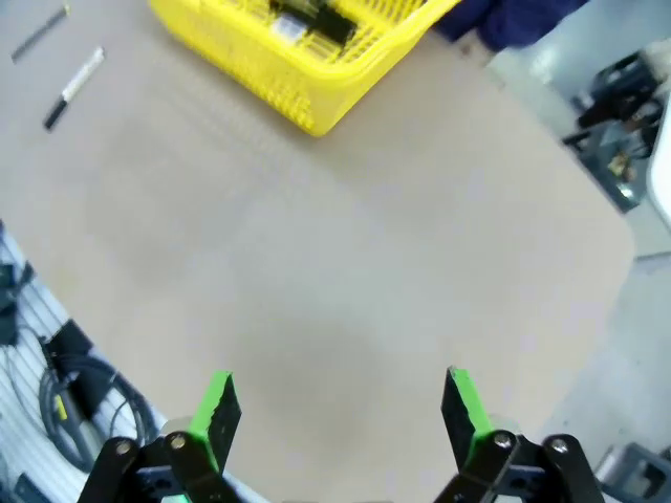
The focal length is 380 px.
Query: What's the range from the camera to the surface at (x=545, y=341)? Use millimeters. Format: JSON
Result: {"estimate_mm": 430}
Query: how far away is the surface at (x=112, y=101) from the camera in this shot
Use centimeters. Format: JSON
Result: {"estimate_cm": 41.4}
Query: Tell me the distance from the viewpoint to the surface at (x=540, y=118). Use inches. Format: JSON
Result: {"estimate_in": 57.7}
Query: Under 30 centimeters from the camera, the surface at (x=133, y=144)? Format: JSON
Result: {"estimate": false}
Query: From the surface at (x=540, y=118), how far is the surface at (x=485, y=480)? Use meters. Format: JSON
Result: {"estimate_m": 1.791}
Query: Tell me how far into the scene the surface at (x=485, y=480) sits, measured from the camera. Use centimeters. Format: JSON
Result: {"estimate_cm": 7.6}
